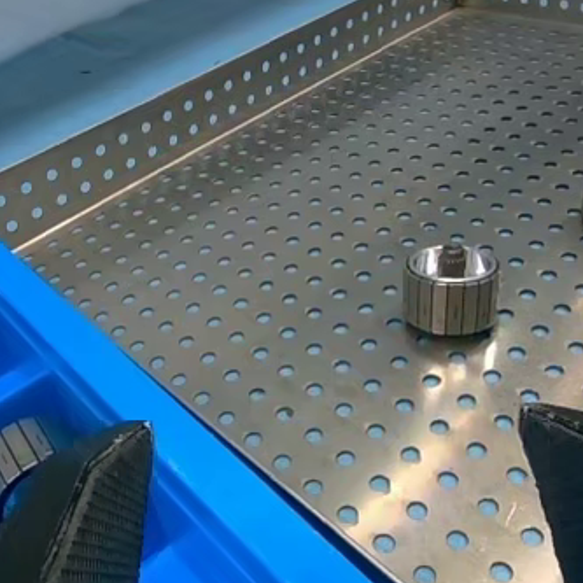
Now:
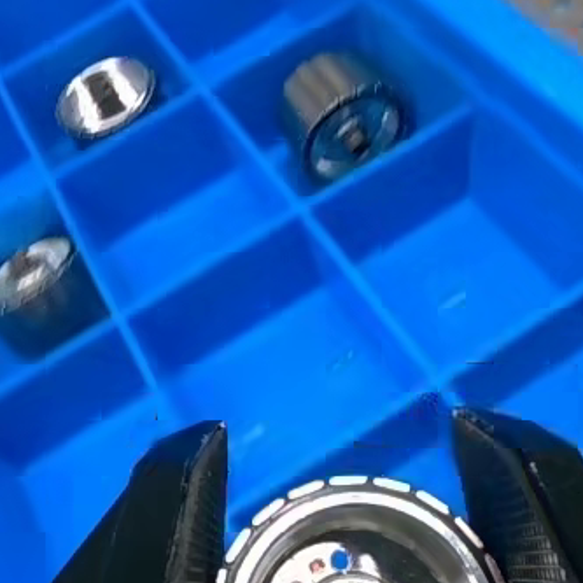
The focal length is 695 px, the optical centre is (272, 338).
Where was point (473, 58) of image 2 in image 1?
hidden
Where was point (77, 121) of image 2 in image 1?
out of view
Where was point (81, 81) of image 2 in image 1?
out of view
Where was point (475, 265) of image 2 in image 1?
out of view
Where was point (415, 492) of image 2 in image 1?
out of view
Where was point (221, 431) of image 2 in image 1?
on the gripper
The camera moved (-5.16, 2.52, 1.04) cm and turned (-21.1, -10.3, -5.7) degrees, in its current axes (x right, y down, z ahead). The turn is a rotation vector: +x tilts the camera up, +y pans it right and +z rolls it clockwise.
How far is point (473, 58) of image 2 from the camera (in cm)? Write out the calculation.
Same point in image 1: hidden, so can't triangulate
Depth by eye ≈ 16.4 cm
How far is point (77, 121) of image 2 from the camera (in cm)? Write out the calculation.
Same point in image 1: out of view, so can't triangulate
Depth by eye ≈ 22.8 cm
